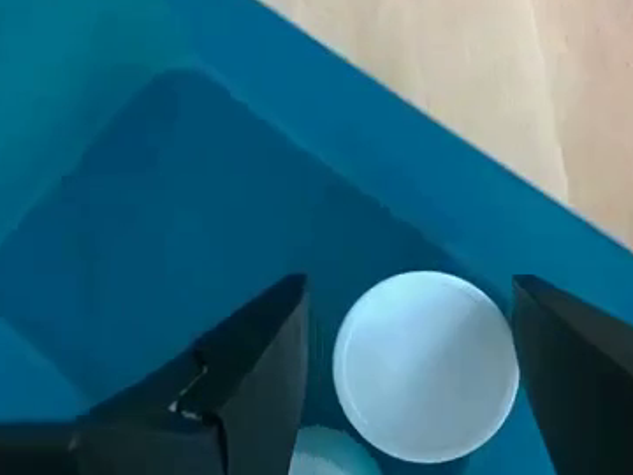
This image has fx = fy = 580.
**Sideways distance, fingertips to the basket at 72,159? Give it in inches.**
left by 4 inches

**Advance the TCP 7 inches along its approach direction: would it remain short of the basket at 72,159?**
no

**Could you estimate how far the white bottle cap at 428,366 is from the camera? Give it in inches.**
about 3 inches

